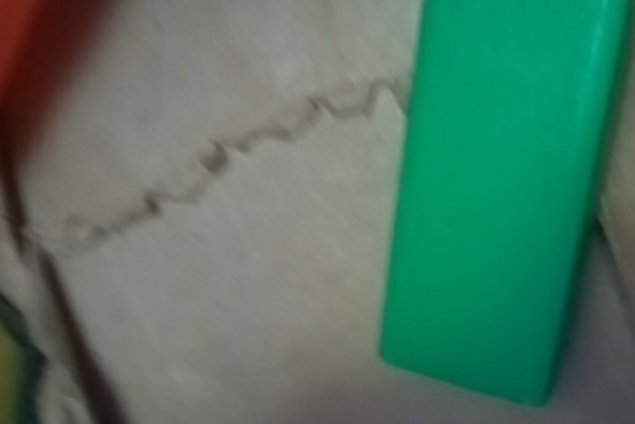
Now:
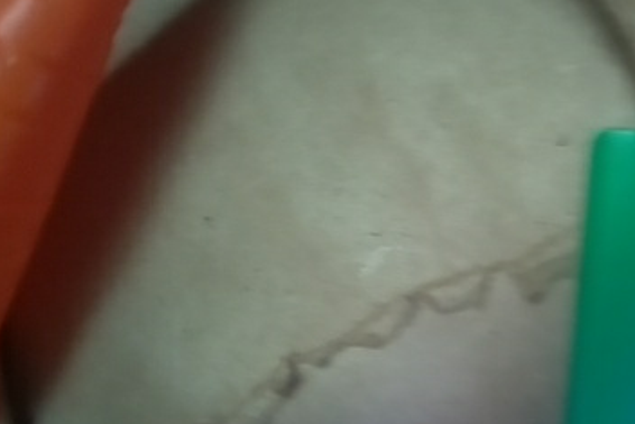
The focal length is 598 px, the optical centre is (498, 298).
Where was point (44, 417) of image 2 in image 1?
[26, 177]
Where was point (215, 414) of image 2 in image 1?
[159, 182]
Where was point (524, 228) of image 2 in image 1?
[406, 52]
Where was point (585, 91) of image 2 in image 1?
out of view
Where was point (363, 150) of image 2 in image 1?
out of view
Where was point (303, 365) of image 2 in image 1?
[229, 149]
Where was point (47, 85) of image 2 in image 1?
out of view
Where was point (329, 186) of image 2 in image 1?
[255, 4]
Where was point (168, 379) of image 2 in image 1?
[124, 152]
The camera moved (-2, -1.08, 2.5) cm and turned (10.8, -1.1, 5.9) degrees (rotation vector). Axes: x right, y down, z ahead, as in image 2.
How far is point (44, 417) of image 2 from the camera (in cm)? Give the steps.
In image 1: (26, 177)
Lens distortion: too large to triangulate
Depth by eye ~ 8.2 cm
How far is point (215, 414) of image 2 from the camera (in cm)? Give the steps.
In image 1: (159, 182)
Lens distortion: too large to triangulate
Depth by eye ~ 8.2 cm
